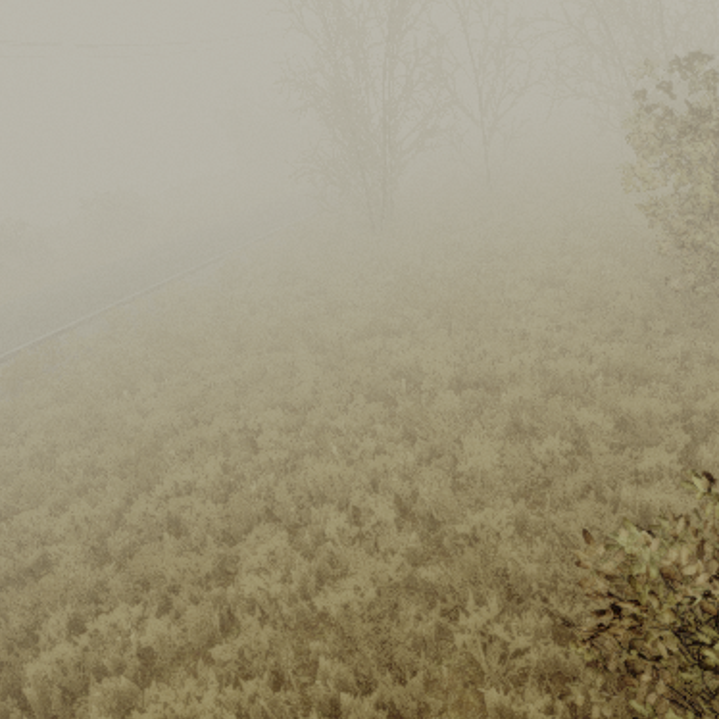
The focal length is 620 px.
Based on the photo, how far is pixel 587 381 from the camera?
364 inches

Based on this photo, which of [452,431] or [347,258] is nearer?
[452,431]

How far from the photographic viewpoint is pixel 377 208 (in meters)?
21.6

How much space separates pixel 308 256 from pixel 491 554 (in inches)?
641

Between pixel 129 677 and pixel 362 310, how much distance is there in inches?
373

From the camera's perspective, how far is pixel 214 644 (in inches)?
253

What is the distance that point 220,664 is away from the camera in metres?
5.98

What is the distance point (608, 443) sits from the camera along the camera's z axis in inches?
295

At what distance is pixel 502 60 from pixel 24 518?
20.7 meters

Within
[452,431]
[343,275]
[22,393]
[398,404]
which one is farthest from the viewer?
[343,275]

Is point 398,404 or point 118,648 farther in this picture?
point 398,404

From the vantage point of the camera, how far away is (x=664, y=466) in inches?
272

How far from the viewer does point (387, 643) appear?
5857 mm

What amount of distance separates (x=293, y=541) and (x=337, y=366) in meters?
4.97

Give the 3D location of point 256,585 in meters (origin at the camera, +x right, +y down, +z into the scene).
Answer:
(-1.01, 2.20, 6.35)

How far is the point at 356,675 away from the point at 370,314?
8242 mm

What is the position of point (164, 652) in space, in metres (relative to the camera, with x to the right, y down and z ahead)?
(-1.90, 2.82, 6.33)

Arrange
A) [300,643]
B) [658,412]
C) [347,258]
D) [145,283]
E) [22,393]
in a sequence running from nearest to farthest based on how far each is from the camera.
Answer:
[300,643] → [658,412] → [22,393] → [347,258] → [145,283]

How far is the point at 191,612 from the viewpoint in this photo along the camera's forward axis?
6192 millimetres

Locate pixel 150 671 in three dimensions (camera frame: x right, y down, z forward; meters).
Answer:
(-2.01, 2.99, 6.30)

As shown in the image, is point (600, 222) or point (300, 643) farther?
point (600, 222)

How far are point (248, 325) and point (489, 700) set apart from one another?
1103cm

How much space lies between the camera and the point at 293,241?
23.1 metres
